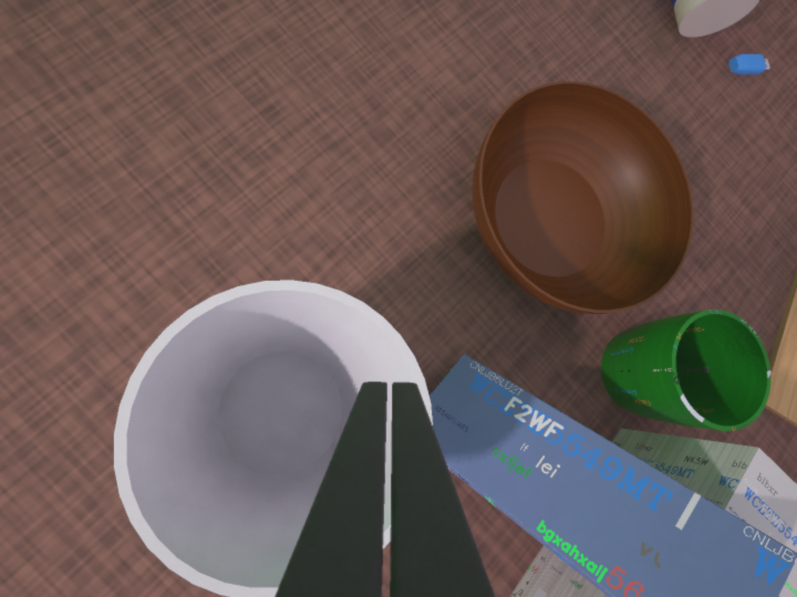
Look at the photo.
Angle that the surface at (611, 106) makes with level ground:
81 deg
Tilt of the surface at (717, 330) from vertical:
1 deg
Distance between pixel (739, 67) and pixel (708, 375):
216 millimetres
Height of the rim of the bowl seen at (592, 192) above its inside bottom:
38 millimetres
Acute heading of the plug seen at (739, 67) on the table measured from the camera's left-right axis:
10 deg
